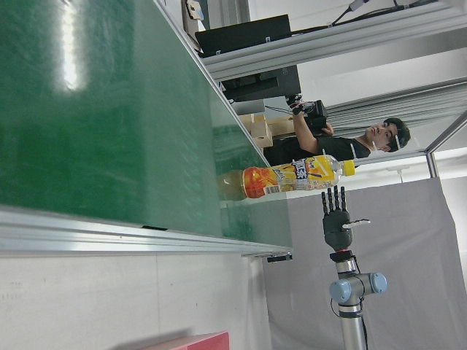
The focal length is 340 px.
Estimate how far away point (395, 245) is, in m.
1.609
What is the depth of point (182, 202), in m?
0.356
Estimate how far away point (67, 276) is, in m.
0.464
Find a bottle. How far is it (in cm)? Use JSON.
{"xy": [273, 179], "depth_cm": 69.4}
